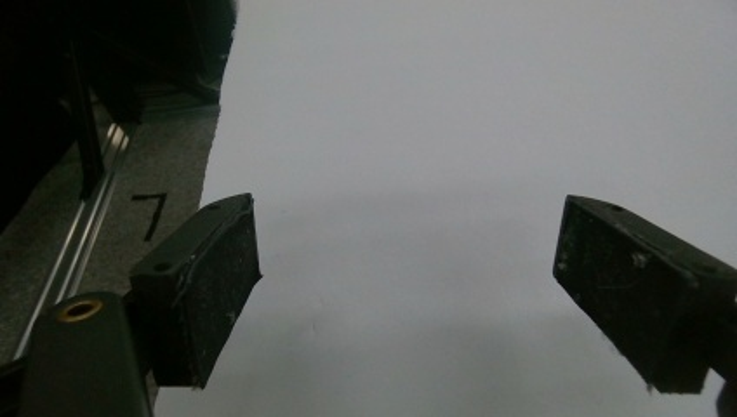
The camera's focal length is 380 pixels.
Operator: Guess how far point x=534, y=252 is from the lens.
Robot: Estimated at 15.8 cm.
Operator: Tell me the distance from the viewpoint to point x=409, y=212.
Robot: Somewhere near 17.7 cm.
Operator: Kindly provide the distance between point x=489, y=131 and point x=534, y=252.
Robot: Just about 7.9 cm.
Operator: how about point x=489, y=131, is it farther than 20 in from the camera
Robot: Nope
